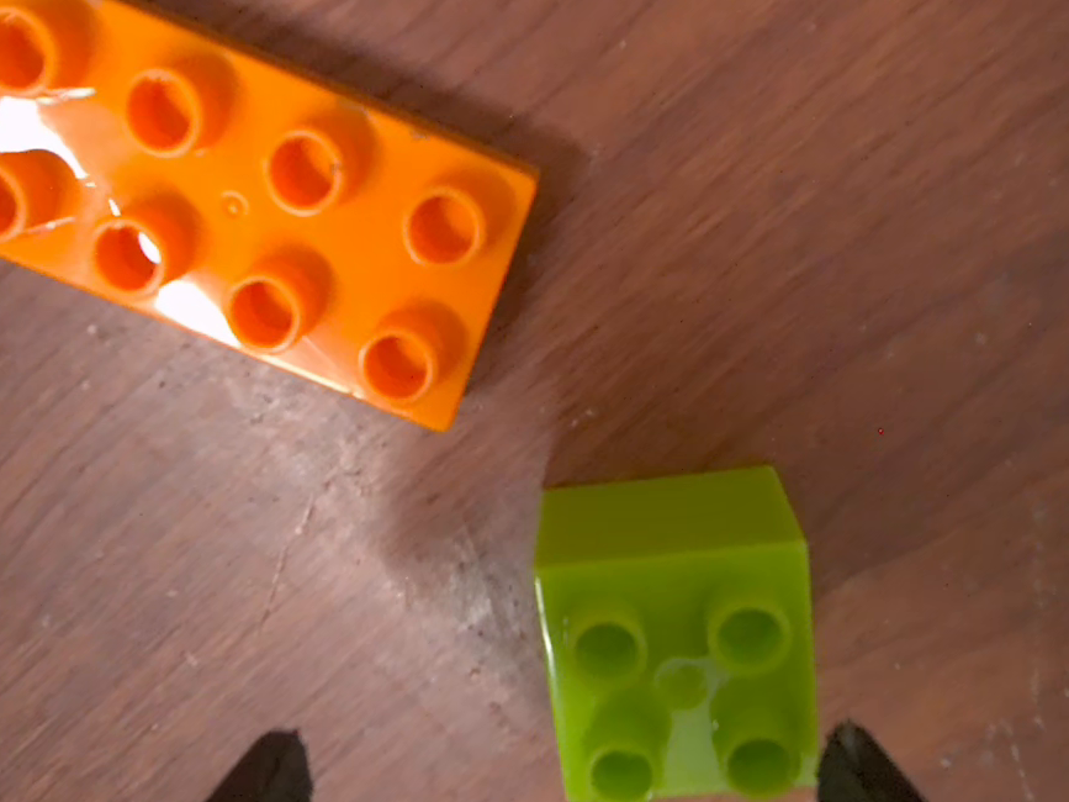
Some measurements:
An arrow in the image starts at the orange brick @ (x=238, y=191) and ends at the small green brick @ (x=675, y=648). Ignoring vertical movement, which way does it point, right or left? right
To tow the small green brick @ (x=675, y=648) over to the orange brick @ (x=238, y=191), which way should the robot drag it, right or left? left
